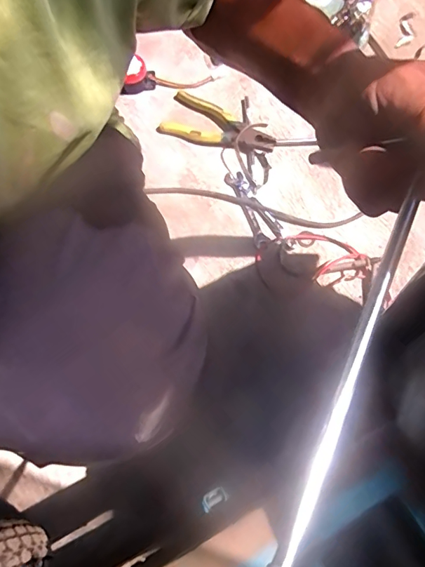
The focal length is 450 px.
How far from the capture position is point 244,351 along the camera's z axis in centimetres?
68.1

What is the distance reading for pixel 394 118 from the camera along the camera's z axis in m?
0.26

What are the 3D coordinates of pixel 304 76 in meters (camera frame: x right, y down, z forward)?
(0.068, -0.153, 0.336)

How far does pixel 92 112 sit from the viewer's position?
0.29 m

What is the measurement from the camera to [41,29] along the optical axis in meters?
0.23

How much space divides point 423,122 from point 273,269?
485 millimetres

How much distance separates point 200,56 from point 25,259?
70.9 centimetres

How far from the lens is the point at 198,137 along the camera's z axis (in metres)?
0.78

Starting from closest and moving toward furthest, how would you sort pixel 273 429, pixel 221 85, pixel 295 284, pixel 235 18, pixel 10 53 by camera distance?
pixel 10 53, pixel 235 18, pixel 273 429, pixel 295 284, pixel 221 85

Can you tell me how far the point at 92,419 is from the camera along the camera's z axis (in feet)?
0.77

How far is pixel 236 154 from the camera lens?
0.77 m

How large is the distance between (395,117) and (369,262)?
1.596ft

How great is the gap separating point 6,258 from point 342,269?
0.56 m

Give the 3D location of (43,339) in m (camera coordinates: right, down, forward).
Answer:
(-0.089, 0.030, 0.241)

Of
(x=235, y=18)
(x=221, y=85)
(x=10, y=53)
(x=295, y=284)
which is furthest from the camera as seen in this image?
(x=221, y=85)

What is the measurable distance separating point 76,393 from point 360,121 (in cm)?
22.8

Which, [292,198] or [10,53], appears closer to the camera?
[10,53]

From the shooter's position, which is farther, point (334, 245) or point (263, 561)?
point (334, 245)

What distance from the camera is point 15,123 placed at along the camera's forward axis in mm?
253

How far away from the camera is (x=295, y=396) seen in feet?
2.10

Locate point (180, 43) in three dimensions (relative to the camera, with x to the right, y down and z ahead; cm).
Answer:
(-6.0, -44.9, 85.1)

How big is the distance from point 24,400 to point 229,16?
0.34 m

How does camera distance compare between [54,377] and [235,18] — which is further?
[235,18]
